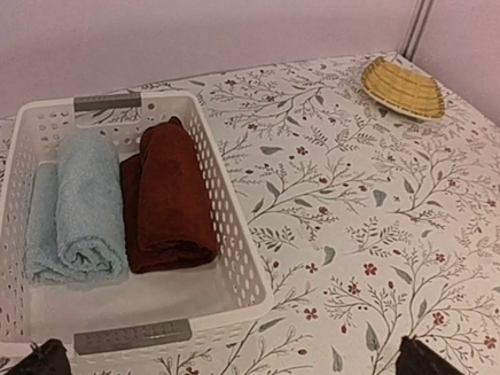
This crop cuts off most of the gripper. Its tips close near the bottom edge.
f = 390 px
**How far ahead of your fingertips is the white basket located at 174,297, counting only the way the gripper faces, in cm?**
20.2 cm.

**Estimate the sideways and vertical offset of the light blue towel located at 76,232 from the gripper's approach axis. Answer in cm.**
13.1 cm to the left / 9.3 cm down.

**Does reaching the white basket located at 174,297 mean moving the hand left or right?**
Left.

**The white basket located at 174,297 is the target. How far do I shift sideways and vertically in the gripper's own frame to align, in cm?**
5.4 cm to the left / 17.3 cm down.

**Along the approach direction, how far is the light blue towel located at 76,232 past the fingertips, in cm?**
19.2 cm.

